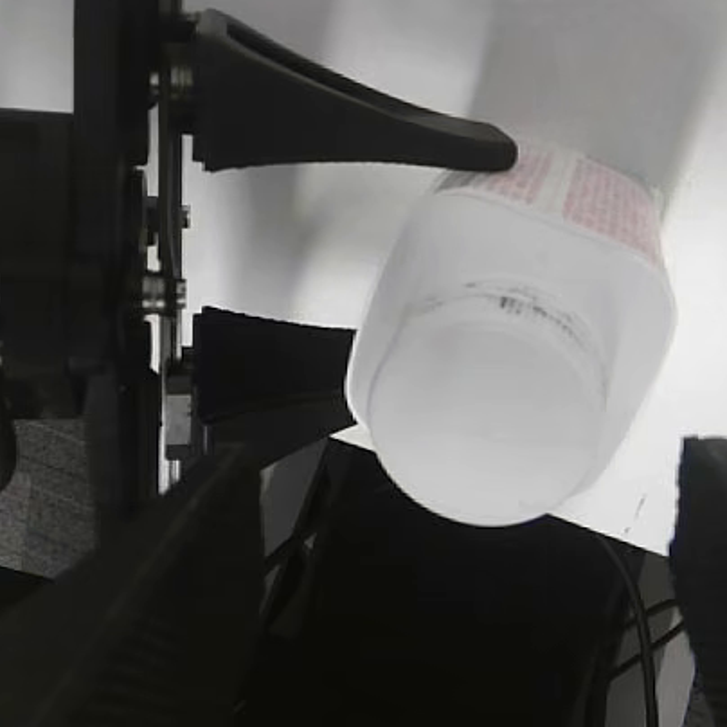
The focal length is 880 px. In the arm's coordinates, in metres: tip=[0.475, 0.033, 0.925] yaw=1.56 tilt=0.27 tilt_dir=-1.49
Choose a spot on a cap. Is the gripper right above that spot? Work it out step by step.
Cap: at (502, 411)
Where the gripper would land: (507, 418)
Error right in the picture ~ 0.000 m
Error up in the picture ~ 0.002 m
Picture right, in the arm's axes = (cos(yaw), sin(yaw)) = (cos(1.56), sin(1.56)) = (0.011, 1.000)
Picture up, in the arm's axes = (-sin(yaw), cos(yaw)) = (-1.000, 0.011)
Move = error right * picture right + error up * picture up = 0.000 * (0.011, 1.000) + 0.002 * (-1.000, 0.011) = (-0.002, 0.000) m
New position = tip + move = (0.475, 0.033) + (-0.002, 0.000) = (0.473, 0.033) m
Length of the move = sqrt((-0.002)**2 + 0.000**2) = 0.002 m
Lined up (within 0.02 m)? 0.002 < 0.02, so yes
